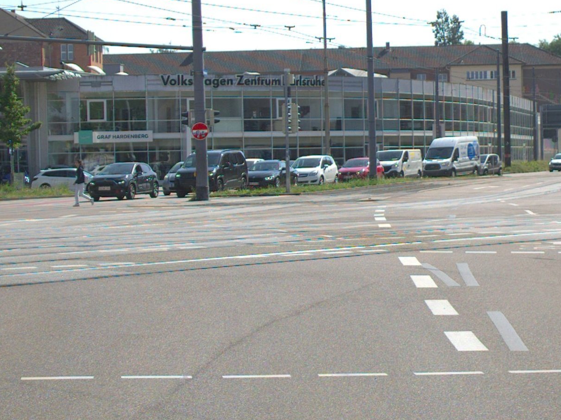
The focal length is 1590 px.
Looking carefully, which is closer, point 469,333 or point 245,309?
point 469,333

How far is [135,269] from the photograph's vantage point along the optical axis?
21.2m

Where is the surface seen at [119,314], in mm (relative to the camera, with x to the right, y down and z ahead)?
(-1603, 1034, 15919)

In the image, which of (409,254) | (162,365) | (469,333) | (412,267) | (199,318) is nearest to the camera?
(162,365)

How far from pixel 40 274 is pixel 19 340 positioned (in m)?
7.04

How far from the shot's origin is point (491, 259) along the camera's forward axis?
2259 cm

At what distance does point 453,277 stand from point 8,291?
5458mm

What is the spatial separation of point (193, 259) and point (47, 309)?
6.98m

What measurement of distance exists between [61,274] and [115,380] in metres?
9.35

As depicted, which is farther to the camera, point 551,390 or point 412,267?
point 412,267

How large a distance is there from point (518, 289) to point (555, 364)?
252 inches

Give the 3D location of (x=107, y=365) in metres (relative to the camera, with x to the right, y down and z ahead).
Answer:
(-1.30, 1.17, 12.07)

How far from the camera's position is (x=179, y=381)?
444 inches

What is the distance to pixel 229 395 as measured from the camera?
10529mm

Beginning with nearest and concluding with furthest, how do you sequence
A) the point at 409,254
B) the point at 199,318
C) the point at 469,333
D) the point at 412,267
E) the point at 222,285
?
the point at 469,333
the point at 199,318
the point at 222,285
the point at 412,267
the point at 409,254

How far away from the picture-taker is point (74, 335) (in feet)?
46.2

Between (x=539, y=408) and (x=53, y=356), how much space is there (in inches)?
172

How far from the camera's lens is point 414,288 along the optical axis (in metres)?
18.6

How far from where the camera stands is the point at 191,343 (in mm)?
13502

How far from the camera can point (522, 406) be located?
10.1 meters

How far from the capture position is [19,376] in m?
11.5

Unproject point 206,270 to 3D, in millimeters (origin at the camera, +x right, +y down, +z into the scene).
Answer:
(-969, 786, 20936)

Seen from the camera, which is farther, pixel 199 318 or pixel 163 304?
pixel 163 304
